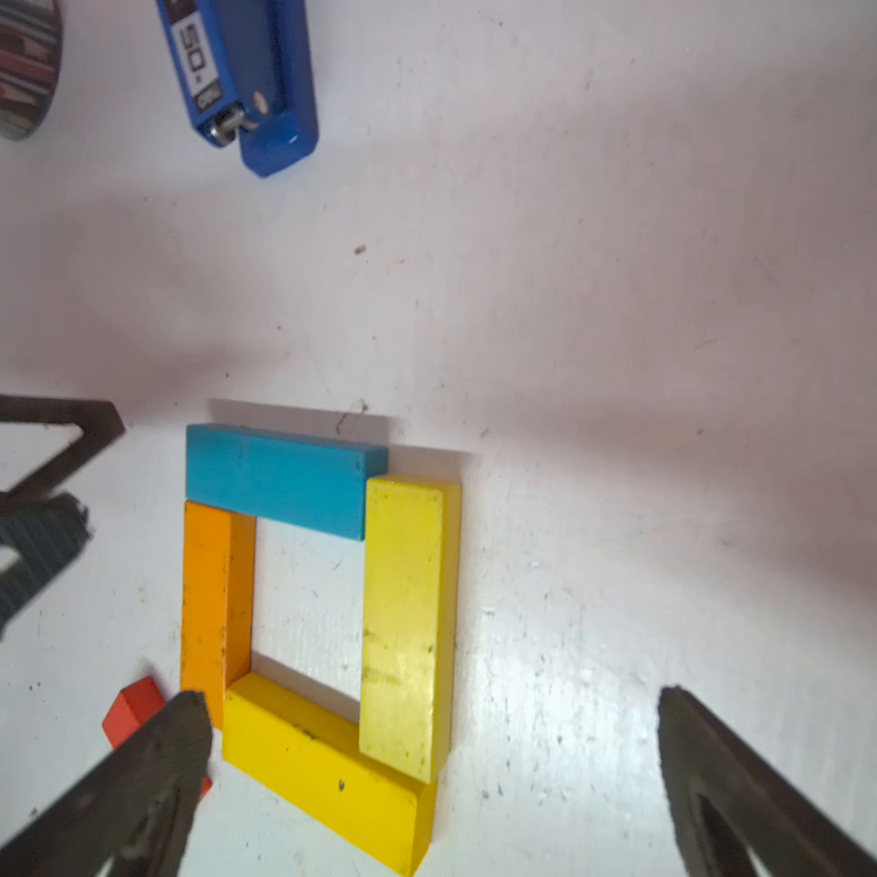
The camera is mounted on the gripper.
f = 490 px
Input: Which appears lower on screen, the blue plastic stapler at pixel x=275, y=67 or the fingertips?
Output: The fingertips are lower in the frame.
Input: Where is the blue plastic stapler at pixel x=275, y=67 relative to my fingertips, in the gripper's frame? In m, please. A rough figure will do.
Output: Measured from the fingertips in the gripper's frame, the blue plastic stapler at pixel x=275, y=67 lies 0.06 meters left, 0.12 meters up and 0.15 meters forward.
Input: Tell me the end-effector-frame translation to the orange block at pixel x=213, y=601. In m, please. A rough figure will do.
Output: In the gripper's own frame, the offset from the fingertips to the orange block at pixel x=213, y=601 is 0.10 meters left, 0.06 meters down and 0.09 meters forward.
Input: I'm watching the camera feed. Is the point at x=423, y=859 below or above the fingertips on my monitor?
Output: The point at x=423, y=859 appears below the fingertips in the frame.
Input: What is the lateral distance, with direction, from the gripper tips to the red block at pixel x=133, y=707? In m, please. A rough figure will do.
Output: Looks like 0.15 meters left.
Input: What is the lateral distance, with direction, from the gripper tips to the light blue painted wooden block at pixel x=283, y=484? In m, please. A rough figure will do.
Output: Looks like 0.06 meters left.
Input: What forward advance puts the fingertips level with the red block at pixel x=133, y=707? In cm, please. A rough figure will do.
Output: The red block at pixel x=133, y=707: 9 centimeters.
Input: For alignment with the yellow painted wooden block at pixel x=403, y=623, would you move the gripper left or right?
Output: Left, I think.
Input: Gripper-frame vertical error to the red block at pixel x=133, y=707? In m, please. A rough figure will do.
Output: For the arm to point straight at the red block at pixel x=133, y=707, its up/down shift in the tool frame is 0.12 meters down.
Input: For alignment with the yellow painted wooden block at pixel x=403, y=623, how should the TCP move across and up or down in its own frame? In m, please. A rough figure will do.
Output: The gripper should go 0.01 meters left and 0.04 meters down.
